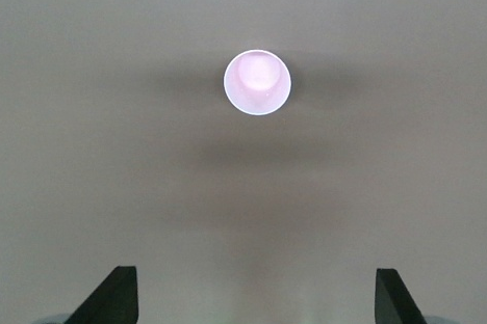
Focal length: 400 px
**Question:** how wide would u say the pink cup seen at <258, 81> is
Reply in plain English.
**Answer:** The width across the pink cup seen at <258, 81> works out to 3.2 inches.

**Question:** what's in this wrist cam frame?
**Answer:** A pale pink cup stands on a plain grey surface, with two dark gripper fingers showing at the bottom edge.

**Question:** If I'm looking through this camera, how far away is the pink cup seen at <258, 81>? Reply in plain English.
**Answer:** From where the picture was taken, the pink cup seen at <258, 81> is about 20.8 inches away.

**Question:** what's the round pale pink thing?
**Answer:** a cup

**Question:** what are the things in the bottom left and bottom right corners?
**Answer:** They're the dark fingers of the gripper.

